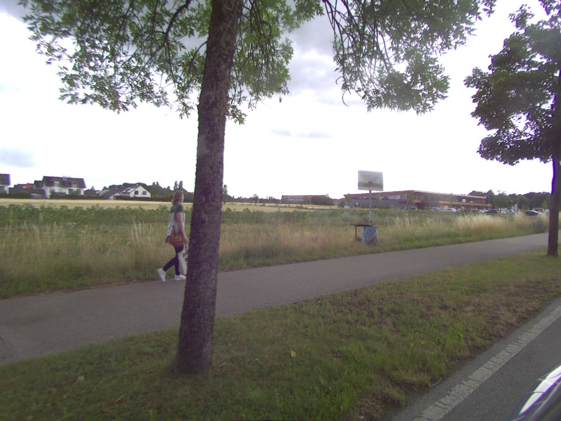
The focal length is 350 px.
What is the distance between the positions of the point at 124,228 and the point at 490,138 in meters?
15.6

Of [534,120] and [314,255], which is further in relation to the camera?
[534,120]

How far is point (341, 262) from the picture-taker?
919 cm

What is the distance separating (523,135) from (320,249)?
23.2 feet

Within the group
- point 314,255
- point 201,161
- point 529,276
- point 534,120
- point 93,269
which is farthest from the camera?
point 534,120

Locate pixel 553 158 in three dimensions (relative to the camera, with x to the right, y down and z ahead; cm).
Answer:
(903, -166, 1182)

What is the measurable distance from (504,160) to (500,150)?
350 millimetres

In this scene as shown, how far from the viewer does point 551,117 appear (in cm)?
930

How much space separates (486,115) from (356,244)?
17.7 feet

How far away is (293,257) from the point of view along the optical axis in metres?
9.52

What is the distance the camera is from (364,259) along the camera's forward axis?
9.82m

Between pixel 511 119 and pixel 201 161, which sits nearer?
pixel 201 161

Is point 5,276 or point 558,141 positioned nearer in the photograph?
point 5,276

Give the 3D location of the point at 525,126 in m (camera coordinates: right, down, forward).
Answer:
(8.05, -2.67, 11.71)

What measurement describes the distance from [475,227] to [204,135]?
1885 cm

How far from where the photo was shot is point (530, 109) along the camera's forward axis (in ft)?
31.5

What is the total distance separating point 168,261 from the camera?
6.61m

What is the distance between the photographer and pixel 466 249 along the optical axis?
40.8 feet

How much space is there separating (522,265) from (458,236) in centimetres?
720

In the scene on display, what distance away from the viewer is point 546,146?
10.2 m

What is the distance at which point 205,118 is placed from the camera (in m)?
2.78

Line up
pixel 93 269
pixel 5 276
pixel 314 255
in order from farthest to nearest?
pixel 314 255 > pixel 93 269 > pixel 5 276

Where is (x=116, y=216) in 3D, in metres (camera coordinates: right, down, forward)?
(-13.35, 0.46, 27.86)
